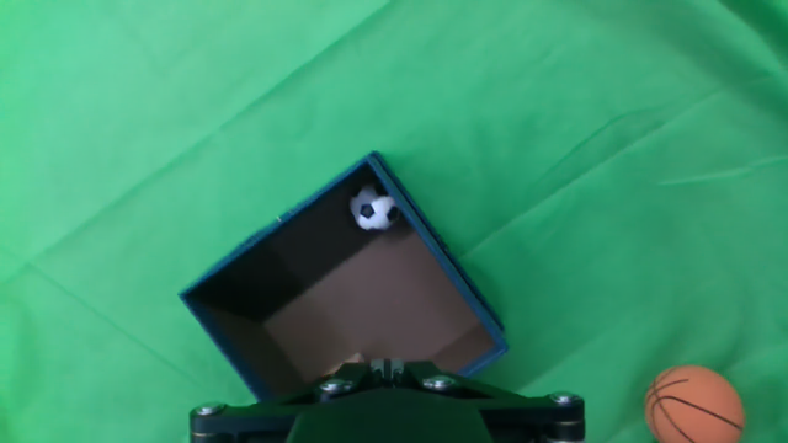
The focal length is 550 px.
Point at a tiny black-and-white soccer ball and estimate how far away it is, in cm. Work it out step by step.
Location: (373, 208)
Opposite edges: (358, 194), (389, 226)
Span in the image = sqrt((389 - 358)^2 + (226 - 194)^2) = 45 px
True span: about 3.0 cm
Distance = focal length * true span / span in the image = 550 * 3.0 / 45 = 36.7 cm
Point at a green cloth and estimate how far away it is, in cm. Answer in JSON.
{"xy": [573, 121], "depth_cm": 39.5}
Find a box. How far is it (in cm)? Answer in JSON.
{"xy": [329, 291], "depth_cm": 41.1}
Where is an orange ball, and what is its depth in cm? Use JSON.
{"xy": [693, 401], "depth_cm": 36.2}
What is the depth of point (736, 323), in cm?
40.1
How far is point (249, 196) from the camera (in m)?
0.413
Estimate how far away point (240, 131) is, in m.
0.408
